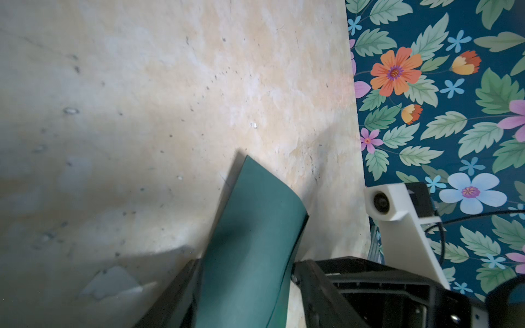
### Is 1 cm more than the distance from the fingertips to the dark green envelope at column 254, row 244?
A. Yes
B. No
B

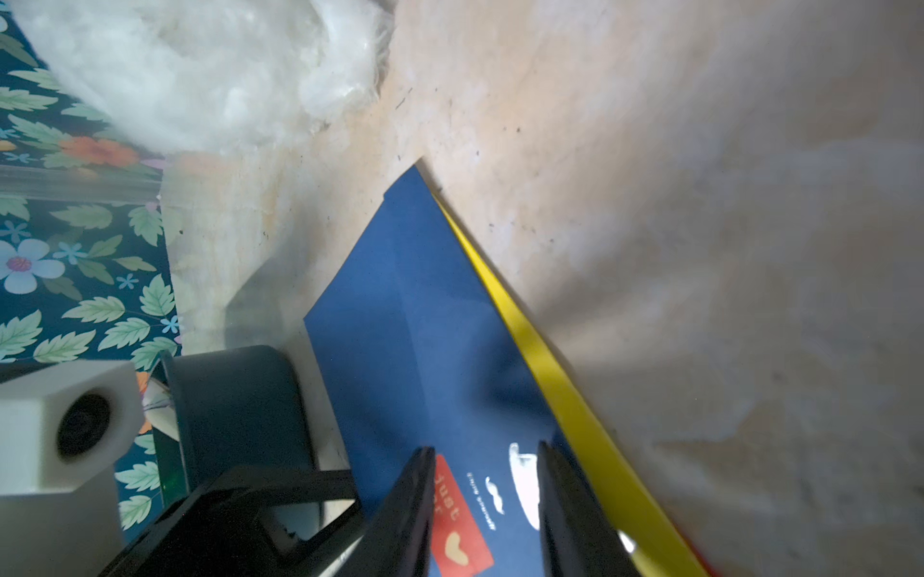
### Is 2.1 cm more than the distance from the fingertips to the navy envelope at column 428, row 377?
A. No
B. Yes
A

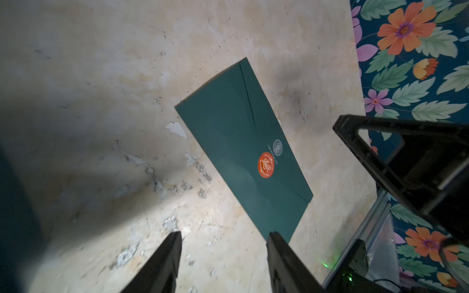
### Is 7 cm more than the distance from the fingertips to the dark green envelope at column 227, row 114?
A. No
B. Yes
A

